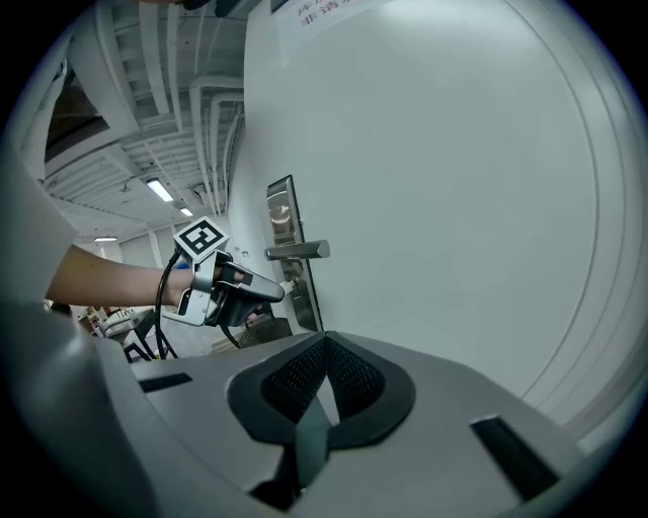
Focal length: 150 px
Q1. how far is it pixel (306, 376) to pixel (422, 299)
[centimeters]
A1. The distance is about 17.0 cm.

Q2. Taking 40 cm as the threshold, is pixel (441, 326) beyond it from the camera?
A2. no

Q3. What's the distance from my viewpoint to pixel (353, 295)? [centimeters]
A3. Approximately 23.9 cm.

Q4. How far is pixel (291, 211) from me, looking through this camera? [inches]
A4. Somewhere near 9.8 in.

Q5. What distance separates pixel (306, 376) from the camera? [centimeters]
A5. Close to 7.9 cm.

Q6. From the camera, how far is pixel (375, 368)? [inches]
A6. Roughly 2.4 in from the viewpoint.

